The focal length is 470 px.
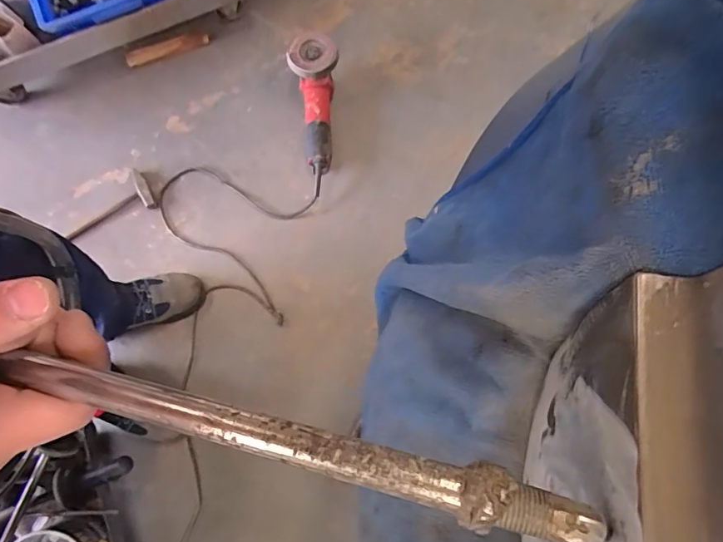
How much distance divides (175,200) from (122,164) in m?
0.179

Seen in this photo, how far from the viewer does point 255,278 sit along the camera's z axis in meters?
0.999

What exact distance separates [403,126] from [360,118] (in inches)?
4.13

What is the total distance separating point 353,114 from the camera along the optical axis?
1130 millimetres

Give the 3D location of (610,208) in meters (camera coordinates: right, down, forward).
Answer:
(0.086, -0.022, 0.165)

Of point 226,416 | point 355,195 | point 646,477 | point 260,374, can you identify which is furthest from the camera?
point 355,195

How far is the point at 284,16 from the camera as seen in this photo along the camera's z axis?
1.159 meters

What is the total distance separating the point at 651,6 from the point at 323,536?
0.896 metres

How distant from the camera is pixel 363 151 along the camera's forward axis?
1113 millimetres

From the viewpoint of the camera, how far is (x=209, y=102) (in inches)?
43.90

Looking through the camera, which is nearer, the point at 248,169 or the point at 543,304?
the point at 543,304

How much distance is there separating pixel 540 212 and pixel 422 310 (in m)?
0.102

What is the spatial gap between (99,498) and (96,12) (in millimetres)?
988

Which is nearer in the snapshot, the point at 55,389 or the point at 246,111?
the point at 55,389

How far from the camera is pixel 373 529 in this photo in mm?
273

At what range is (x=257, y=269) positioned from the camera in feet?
3.299

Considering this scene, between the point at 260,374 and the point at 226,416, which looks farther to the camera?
the point at 260,374

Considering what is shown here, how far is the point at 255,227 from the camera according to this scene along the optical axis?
40.43 inches

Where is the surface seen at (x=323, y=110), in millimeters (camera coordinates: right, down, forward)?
(-85, -349, 1031)

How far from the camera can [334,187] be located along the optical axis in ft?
3.456

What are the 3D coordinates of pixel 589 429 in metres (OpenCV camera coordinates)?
(0.084, 0.059, 0.173)

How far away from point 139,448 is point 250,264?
16.76 inches

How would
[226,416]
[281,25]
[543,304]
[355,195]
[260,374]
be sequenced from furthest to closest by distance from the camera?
1. [281,25]
2. [355,195]
3. [260,374]
4. [543,304]
5. [226,416]
